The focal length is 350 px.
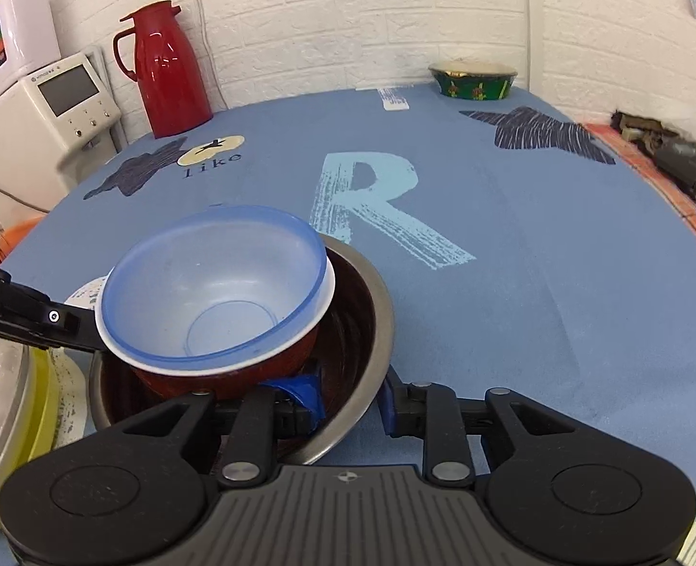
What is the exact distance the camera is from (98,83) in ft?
2.015

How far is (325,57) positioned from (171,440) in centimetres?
75.4

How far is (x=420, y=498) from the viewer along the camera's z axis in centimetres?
4.9

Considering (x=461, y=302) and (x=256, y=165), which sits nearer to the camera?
(x=461, y=302)

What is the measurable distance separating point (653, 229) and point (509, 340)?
0.661 ft

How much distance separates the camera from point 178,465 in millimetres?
54

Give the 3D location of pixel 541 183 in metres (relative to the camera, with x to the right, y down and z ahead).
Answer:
(0.183, -0.094, 0.295)

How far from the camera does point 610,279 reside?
0.196m

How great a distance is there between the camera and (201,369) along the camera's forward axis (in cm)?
10.1

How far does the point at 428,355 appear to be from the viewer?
180 mm

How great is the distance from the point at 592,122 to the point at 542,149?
0.503 metres

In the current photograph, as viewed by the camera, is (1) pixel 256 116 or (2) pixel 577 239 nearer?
(2) pixel 577 239

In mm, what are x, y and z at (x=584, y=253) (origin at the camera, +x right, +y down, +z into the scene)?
(171, -21, 218)

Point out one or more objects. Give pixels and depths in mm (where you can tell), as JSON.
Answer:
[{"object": "red bowl", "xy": [233, 374]}, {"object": "blue translucent bowl", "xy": [215, 274], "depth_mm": 175}, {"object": "steel bowl", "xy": [373, 313], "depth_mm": 137}, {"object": "red jug", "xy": [166, 67], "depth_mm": 553}, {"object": "green patterned bowl", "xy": [473, 79], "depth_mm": 497}, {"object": "blue tablecloth", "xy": [517, 254], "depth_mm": 228}]

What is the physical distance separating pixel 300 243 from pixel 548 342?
140 mm

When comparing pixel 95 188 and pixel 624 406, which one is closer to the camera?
pixel 624 406

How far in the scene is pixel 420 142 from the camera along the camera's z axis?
1.279 feet

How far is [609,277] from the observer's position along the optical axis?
19.8 centimetres
